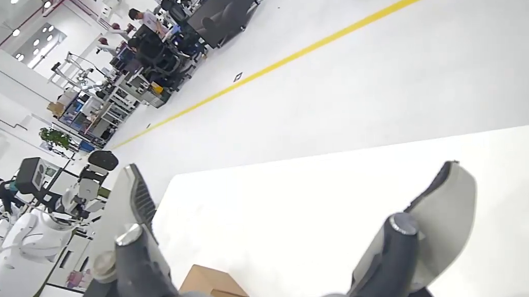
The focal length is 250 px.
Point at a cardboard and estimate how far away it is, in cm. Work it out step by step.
Pixel: (212, 282)
Opposite edges: (185, 277), (247, 294)
Apparent size = √((247 - 185)² + (294 - 277)²) = 64 px
Actual size ≈ 11.2 cm
Depth = focal length × actual size / apparent size = 250 × 11.2 / 64 = 43.8 cm
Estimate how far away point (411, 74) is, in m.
1.261
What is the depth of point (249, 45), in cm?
324.9
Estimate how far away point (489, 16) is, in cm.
112.5
